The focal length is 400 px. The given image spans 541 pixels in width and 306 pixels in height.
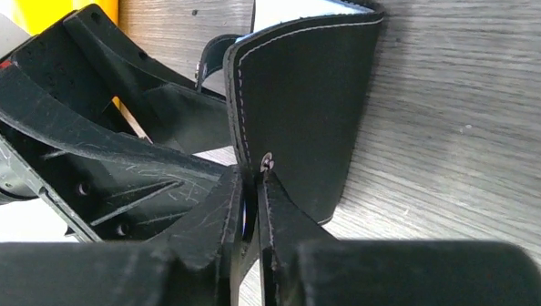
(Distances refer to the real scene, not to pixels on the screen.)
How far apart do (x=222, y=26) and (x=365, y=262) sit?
23.2cm

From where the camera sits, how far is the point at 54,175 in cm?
17.1

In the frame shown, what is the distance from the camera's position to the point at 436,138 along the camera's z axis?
152mm

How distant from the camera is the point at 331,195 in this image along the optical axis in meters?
0.191

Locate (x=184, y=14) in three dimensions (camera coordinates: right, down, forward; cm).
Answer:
(-6.3, -10.1, 27.8)

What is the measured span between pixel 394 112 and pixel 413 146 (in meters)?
0.015

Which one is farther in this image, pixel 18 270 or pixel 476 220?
pixel 476 220

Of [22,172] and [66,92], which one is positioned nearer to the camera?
[22,172]

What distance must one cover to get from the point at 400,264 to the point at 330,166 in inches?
5.65

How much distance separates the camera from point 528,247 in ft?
0.451

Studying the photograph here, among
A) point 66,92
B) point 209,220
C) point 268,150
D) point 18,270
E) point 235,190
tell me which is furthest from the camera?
point 66,92

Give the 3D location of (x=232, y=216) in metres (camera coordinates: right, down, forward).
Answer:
(-0.009, 0.016, 0.099)

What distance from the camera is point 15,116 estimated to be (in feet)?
0.495

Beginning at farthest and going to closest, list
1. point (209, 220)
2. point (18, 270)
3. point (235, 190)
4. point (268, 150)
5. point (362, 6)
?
1. point (362, 6)
2. point (268, 150)
3. point (235, 190)
4. point (209, 220)
5. point (18, 270)

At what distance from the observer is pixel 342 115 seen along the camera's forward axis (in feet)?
0.541

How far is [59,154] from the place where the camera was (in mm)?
168

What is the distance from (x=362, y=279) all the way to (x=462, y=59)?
0.410 ft

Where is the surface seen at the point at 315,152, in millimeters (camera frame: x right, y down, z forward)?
(18, 0, 163)

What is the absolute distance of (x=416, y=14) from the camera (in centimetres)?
14.3

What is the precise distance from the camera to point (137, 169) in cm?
17.6

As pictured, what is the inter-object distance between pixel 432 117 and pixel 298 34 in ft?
0.207

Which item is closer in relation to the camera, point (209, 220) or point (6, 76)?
point (209, 220)

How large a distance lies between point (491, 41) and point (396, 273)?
120 millimetres
